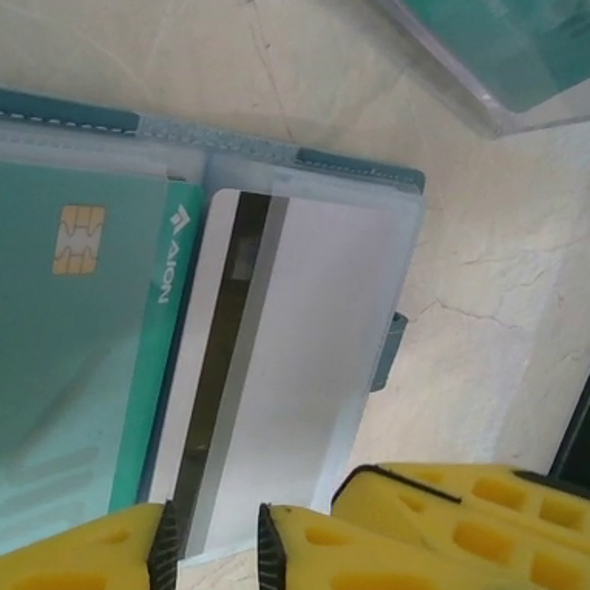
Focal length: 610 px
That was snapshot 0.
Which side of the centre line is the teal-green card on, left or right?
left
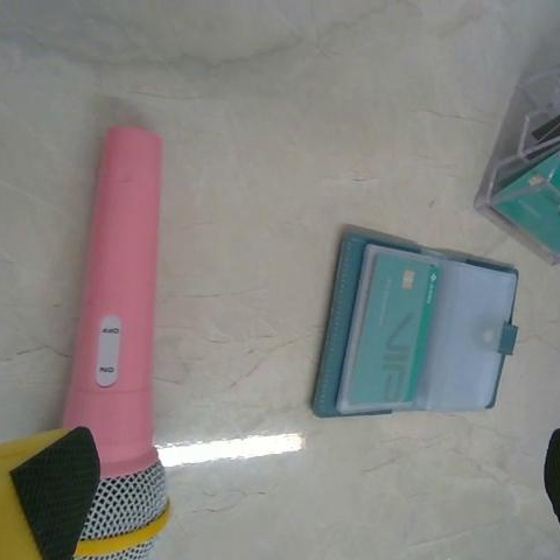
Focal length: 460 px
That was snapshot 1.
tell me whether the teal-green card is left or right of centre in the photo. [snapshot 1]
right
